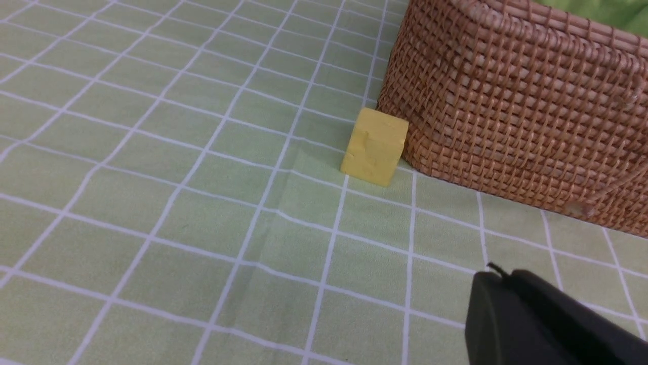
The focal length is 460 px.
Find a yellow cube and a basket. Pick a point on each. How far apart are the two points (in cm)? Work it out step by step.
Yellow cube: at (376, 143), depth ~ 29.1 cm
Basket: at (514, 84), depth ~ 27.4 cm
Difference in the image plane ~ 8.6 cm
Depth difference = 29.1 - 27.4 = 1.7 cm
Total distance = sqrt(difference in the image plane**2 + depth difference**2) = sqrt(8.6**2 + 1.7**2) = 8.8 cm
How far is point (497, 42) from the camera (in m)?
0.262
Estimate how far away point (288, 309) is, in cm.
23.0
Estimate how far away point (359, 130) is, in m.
0.295
